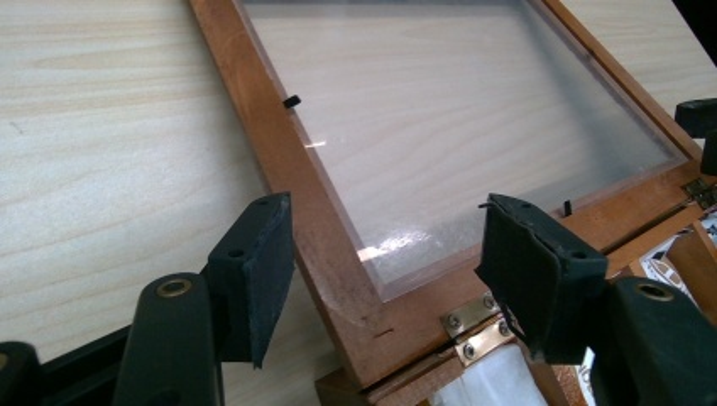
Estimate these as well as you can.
How far is the spot at (0, 210) from me, looking through this camera (meters)?
0.119 m

How far is the spot at (48, 301) from me, looking through this camera (meters)?
0.115 m

How far is the spot at (394, 36) from me, looking through this camera (meters)?
0.220 m

How far is the spot at (545, 256) from me, looking through this camera (meters)?
0.072 m

How far is the spot at (207, 85) from me, looking through this camera (meters)?
0.162 m

How far is the spot at (195, 230) from me, looking through this camera (meters)?
0.139 m

Camera-to-spot at (158, 215) range (meters)?
0.136 m

